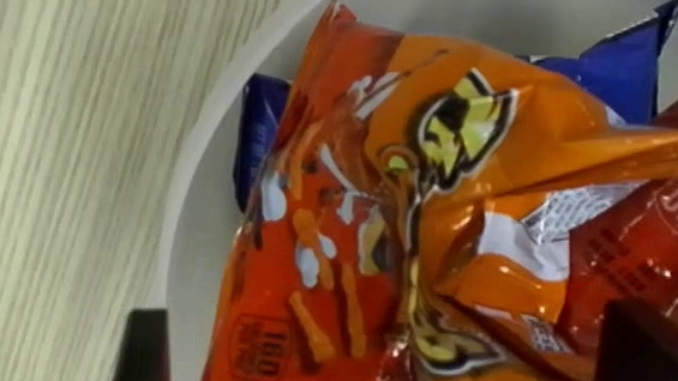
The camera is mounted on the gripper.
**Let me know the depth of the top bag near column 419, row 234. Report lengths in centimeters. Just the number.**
19.3

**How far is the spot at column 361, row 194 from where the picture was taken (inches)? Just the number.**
8.1

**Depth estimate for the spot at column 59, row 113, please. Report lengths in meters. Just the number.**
0.279

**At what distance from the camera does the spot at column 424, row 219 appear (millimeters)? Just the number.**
193

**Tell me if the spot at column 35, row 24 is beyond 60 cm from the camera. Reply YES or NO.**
NO

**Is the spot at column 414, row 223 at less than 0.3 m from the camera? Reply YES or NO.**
YES

